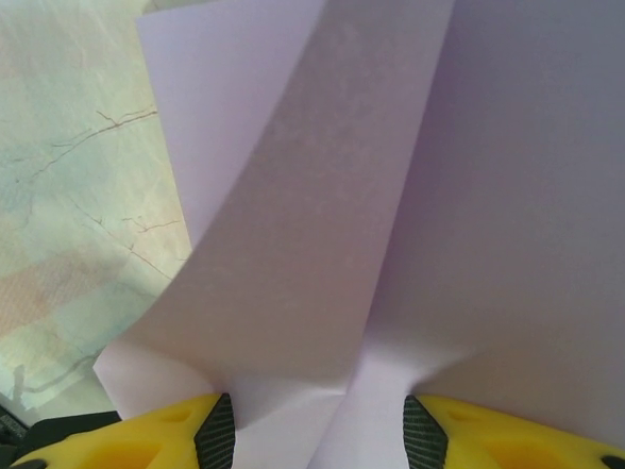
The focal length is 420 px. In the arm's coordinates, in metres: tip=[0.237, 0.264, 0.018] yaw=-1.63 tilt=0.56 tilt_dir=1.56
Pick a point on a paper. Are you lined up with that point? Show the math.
Paper: at (518, 291)
Where the gripper would land: (330, 401)
Error right in the picture ≈ 0.032 m
Error up in the picture ≈ 0.038 m
Picture right, in the arm's axes = (cos(yaw), sin(yaw)) = (cos(-1.63), sin(-1.63)) = (-0.059, -0.998)
Picture up, in the arm's axes = (-sin(yaw), cos(yaw)) = (0.998, -0.059)
Move = error right · picture right + error up · picture up = 0.032 · (-0.059, -0.998) + 0.038 · (0.998, -0.059) = (0.036, -0.034) m
Target = tip + move = (0.237, 0.264) + (0.036, -0.034) = (0.273, 0.230) m
Length of the move = √(0.036² + (-0.034)²) = 0.050 m
Lined up (within 0.02 m)? 0.050 ≥ 0.02, so no
